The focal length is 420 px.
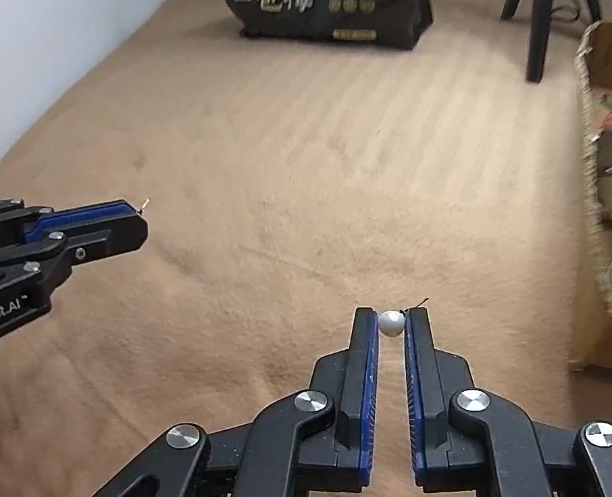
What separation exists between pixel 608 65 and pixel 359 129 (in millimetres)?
212

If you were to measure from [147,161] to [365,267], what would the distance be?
228 mm

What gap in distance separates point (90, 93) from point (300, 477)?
56.0 cm

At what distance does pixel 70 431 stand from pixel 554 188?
0.339 meters

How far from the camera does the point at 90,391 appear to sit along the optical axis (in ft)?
0.743

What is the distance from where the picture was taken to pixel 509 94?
0.285 m

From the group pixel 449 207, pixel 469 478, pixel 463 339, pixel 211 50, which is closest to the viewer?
pixel 469 478

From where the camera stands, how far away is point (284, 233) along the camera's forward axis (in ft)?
0.838

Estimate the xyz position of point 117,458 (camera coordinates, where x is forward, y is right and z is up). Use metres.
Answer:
(0.196, -0.112, -0.118)

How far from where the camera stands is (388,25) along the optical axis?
34.4 cm

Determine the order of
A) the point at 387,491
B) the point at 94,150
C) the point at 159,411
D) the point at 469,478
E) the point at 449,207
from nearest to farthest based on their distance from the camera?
the point at 469,478
the point at 387,491
the point at 159,411
the point at 449,207
the point at 94,150

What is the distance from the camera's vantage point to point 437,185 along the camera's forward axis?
0.246 meters

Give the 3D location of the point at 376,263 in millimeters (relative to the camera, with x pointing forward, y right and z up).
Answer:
(225, 38, -8)

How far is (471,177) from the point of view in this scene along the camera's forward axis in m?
0.243

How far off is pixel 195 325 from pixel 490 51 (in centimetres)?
33.9

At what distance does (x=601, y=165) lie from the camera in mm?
190

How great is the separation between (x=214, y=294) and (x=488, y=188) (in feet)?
0.582

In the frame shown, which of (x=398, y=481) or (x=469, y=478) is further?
(x=398, y=481)

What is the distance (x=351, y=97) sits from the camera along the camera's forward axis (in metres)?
0.326

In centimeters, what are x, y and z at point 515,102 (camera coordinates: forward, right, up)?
(27.8, 15.9, 11.3)

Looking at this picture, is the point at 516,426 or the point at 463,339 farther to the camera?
the point at 463,339

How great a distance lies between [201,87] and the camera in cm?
40.2

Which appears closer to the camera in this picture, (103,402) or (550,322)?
(550,322)
